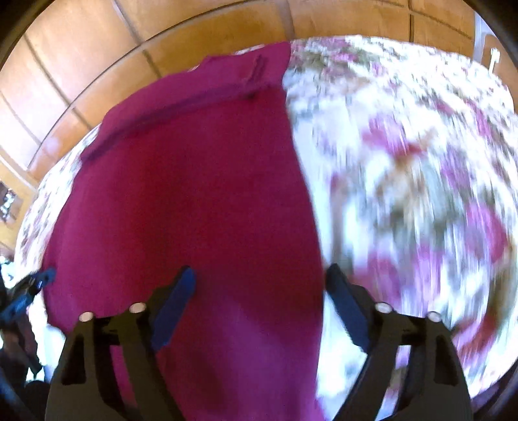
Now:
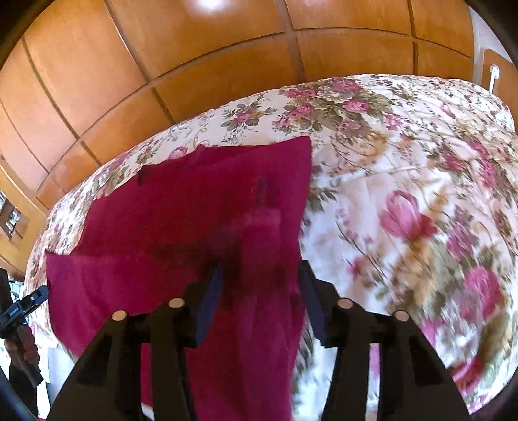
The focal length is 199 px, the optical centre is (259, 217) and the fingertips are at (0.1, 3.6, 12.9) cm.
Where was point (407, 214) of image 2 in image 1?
[393, 135]
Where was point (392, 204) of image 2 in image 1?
[375, 125]
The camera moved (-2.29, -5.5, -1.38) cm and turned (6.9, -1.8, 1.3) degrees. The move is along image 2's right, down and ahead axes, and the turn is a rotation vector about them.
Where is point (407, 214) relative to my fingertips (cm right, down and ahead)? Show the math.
In image 1: (393, 135)
Lens distortion: too large to triangulate
Depth by eye ≈ 15.4 cm
Right of the camera ≈ 14.4 cm
Down from the camera ≈ -0.2 cm
From the fingertips = (right, down, depth) - fingertips = (14.4, -0.2, 15.4) - (0.1, 3.6, 12.9) = (14.3, -3.8, 2.5) cm
Between the fingers? no
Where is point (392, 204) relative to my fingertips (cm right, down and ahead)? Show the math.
In image 1: (375, 125)
Lens distortion: too large to triangulate
Depth by eye ≈ 16.5 cm
Right of the camera ≈ 13.2 cm
Down from the camera ≈ -1.3 cm
From the fingertips = (right, down, depth) - fingertips = (13.2, -1.3, 16.5) - (0.1, 3.6, 12.9) = (13.1, -4.9, 3.6) cm
Between the fingers? no
